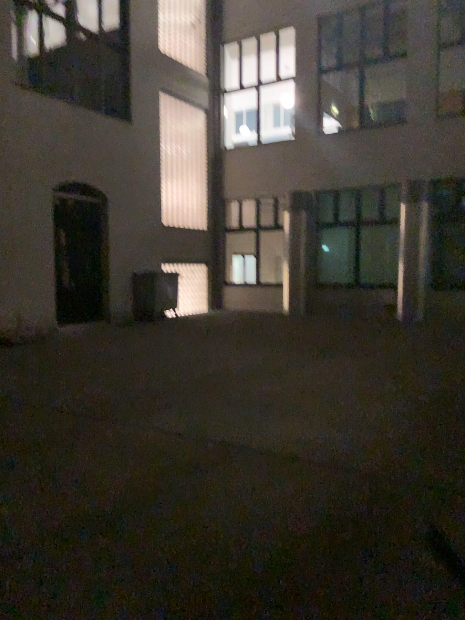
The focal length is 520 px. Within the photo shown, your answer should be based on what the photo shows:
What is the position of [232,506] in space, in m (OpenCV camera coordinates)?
(0.01, 1.17, 2.96)

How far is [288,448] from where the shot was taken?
3.70 metres

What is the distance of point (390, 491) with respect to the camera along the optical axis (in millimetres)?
3076

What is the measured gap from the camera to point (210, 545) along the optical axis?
2.57 metres

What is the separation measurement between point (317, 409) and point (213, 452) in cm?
105

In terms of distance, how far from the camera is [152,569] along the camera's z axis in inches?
94.6

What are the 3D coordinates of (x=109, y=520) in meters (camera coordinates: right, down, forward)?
(-0.68, 1.20, 2.85)

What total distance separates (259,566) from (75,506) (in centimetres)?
118

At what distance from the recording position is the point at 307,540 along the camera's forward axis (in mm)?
2623

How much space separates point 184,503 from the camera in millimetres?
2984

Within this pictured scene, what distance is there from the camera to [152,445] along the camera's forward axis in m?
3.82

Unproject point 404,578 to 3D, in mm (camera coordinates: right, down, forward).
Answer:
(776, 1237, 2314)

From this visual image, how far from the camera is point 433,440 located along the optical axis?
376 centimetres

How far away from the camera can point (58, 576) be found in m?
2.35
